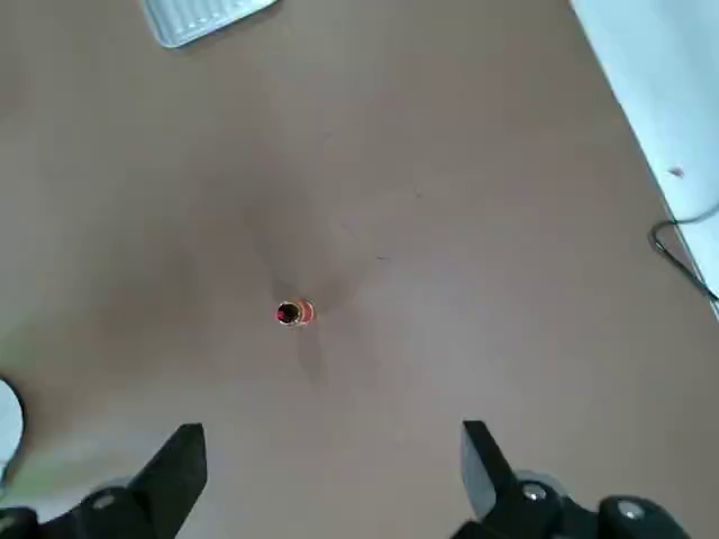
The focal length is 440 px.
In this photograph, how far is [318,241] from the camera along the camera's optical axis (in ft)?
2.009

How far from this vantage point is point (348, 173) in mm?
618

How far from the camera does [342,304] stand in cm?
60.3

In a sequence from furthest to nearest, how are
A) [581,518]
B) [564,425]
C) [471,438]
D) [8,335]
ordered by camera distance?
[8,335], [564,425], [471,438], [581,518]

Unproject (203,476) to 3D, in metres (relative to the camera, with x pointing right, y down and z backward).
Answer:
(-0.050, 0.066, -0.139)

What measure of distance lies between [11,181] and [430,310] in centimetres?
65.0

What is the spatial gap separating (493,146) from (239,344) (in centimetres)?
45.0

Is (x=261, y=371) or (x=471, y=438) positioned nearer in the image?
(x=471, y=438)

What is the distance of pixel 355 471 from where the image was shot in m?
0.582

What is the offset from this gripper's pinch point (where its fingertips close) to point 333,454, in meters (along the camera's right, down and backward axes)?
(-0.029, 0.193, -0.430)

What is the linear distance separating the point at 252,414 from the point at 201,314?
157mm

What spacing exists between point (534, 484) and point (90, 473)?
0.698 meters

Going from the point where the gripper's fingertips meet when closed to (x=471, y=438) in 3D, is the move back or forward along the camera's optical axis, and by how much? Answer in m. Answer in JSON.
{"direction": "back", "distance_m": 0.031}

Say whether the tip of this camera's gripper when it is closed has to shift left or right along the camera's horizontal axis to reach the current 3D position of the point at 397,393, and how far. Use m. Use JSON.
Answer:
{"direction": "right", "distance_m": 0.057}

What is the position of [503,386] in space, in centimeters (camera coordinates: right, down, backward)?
(19.1, 15.4, -57.9)

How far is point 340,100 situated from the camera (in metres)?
0.627

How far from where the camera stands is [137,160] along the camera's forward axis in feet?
2.097

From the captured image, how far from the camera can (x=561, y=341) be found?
0.579 meters

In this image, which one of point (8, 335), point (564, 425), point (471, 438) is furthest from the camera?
point (8, 335)

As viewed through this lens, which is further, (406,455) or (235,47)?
(235,47)

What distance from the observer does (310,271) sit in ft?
2.000

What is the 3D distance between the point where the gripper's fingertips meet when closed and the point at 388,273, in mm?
452

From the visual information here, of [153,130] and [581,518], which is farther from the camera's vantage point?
[153,130]

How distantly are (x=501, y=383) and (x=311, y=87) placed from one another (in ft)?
1.626

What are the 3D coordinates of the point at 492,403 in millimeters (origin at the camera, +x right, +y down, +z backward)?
(175, 177, -578)

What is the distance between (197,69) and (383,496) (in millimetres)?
667

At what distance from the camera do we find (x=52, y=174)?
2.117ft
